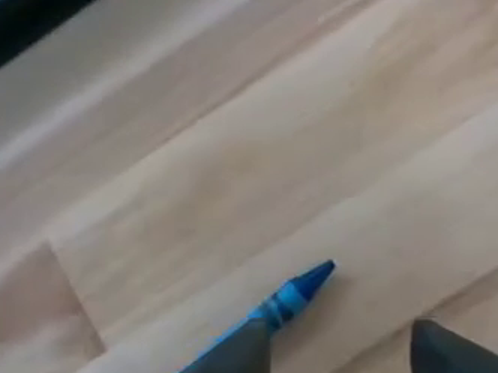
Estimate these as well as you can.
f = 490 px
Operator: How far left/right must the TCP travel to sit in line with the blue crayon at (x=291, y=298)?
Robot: Something like 1.2 centimetres left.
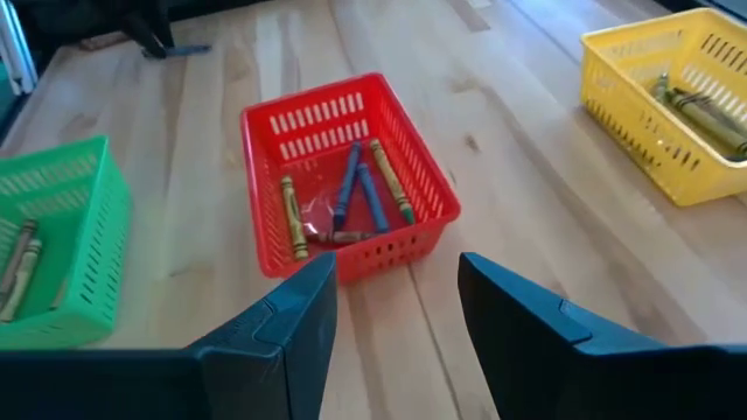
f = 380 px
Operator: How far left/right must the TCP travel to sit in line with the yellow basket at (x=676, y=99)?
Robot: Something like 23.6 centimetres right.
